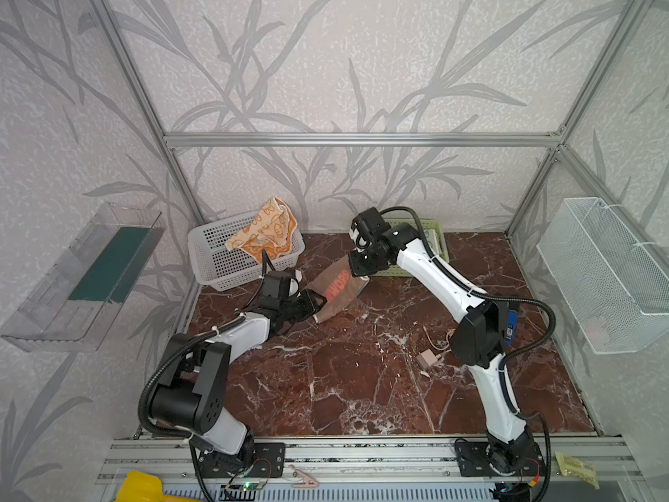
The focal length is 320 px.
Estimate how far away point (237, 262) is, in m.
1.153
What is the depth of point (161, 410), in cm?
45.7
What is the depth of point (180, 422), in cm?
45.4
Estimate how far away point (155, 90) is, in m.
0.872
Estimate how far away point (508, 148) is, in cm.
102.3
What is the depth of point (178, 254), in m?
1.099
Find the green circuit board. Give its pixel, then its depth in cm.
(246, 486), 72.5 cm
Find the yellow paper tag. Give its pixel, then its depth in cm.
(569, 467), 73.5 cm
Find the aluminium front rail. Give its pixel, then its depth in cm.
(305, 461), 77.1 cm
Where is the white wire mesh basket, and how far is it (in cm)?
(607, 298), 80.7 cm
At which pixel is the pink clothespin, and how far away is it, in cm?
(311, 483), 72.0 cm
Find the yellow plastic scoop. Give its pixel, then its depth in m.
(139, 492), 0.719 m
